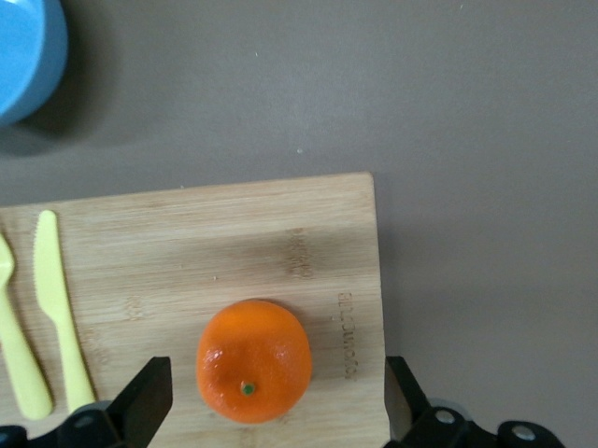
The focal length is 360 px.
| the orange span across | 7.1 centimetres |
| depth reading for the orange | 21.3 centimetres |
